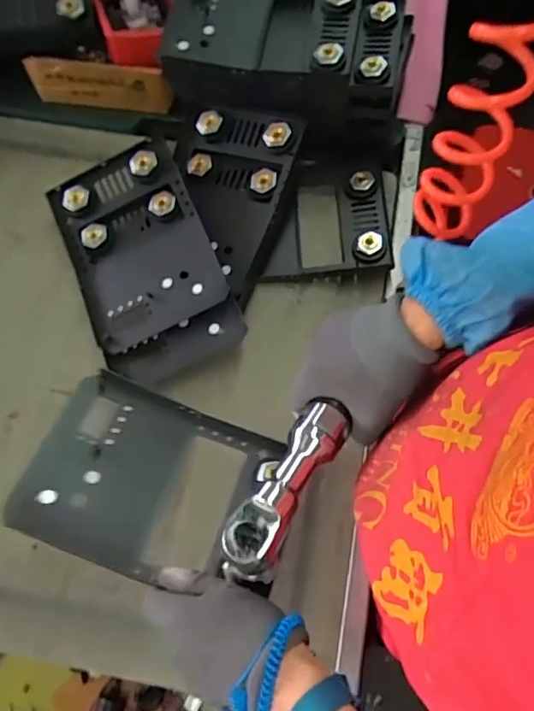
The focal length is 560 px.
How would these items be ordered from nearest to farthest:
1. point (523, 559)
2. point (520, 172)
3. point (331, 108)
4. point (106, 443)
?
point (523, 559) → point (106, 443) → point (331, 108) → point (520, 172)

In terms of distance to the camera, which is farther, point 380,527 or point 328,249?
point 328,249

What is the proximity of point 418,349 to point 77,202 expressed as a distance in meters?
0.43

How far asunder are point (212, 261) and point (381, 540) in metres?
0.35

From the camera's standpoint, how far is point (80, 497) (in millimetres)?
449

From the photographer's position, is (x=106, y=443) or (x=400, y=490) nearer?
(x=400, y=490)

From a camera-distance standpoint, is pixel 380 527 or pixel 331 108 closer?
pixel 380 527

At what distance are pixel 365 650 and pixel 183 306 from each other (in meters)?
0.38

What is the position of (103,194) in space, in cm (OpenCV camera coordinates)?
(-18.8, -18.6, 64.3)

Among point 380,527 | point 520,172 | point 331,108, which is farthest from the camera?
point 520,172

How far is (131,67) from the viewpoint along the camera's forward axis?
68.3cm

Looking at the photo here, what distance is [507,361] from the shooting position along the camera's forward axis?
313 millimetres

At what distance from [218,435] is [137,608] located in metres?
0.18

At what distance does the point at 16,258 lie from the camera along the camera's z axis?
0.66 m

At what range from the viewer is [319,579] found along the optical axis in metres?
0.53

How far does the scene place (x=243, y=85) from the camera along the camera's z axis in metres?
0.61

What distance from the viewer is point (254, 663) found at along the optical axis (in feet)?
1.18

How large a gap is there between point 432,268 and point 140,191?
0.38 m

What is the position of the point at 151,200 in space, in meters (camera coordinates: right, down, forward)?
(-0.131, -0.177, 0.636)

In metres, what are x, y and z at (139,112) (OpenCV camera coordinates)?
(-0.166, -0.317, 0.728)

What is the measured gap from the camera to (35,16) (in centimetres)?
64.0

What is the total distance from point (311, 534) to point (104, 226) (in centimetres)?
40.5

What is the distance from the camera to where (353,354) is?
40.7cm
